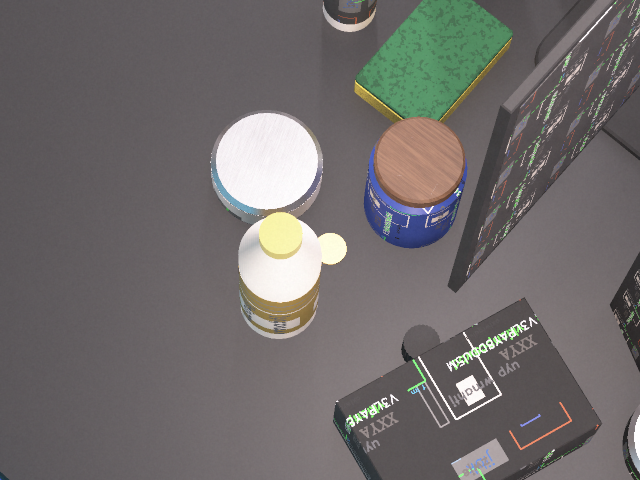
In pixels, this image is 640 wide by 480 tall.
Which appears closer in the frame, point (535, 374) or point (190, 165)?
point (535, 374)

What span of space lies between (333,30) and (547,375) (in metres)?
0.338

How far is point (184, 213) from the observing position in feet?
5.606

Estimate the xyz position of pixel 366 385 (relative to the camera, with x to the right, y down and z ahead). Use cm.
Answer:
(3.3, 10.5, 160.3)

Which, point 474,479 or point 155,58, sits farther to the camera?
point 155,58

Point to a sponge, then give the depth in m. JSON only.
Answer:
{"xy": [433, 60], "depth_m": 1.719}

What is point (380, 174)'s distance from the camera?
1.605 metres

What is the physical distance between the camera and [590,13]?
128.0cm

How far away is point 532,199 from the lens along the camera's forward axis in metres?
1.608

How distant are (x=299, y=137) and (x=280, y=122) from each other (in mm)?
19

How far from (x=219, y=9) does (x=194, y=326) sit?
0.259m

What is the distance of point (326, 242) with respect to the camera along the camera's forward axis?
1.703 m

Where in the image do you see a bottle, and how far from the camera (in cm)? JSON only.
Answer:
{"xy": [279, 276], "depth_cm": 155.0}

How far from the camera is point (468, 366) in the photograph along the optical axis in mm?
1609

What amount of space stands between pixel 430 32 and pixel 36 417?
422 millimetres

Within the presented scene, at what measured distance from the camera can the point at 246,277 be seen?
5.142 ft

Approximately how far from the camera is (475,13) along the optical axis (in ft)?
5.680

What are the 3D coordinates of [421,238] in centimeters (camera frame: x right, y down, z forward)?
(7.6, -0.1, 167.6)

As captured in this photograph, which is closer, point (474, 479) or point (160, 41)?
point (474, 479)
